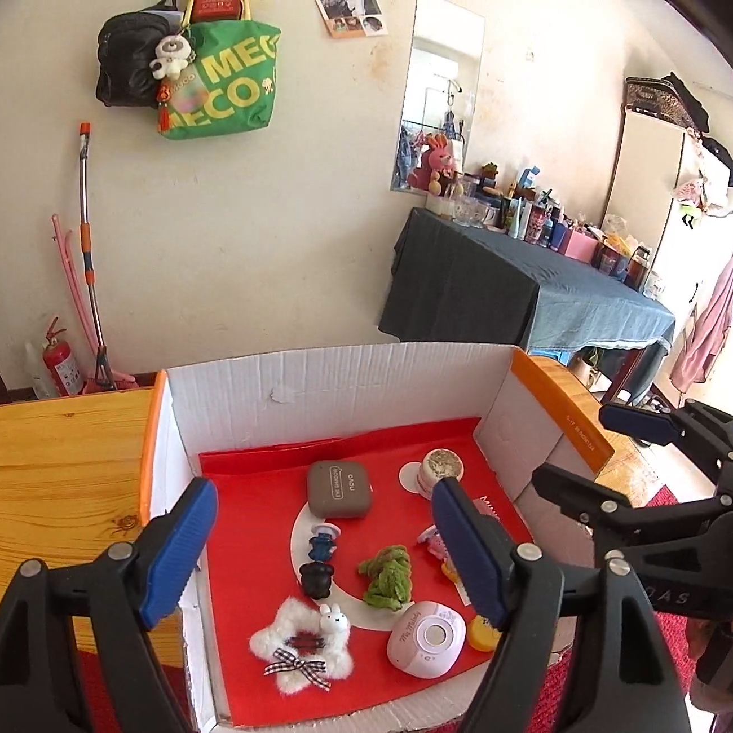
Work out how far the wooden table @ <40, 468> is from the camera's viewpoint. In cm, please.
Approx. 24.9 cm
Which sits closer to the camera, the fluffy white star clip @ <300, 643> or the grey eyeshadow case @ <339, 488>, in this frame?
The fluffy white star clip
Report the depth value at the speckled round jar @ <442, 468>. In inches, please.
Approx. 10.0 in
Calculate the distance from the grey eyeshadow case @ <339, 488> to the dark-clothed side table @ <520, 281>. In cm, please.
Approx. 72.1 cm
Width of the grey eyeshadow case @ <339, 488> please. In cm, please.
Approx. 4.9 cm
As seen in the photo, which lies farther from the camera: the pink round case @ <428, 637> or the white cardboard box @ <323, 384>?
The white cardboard box
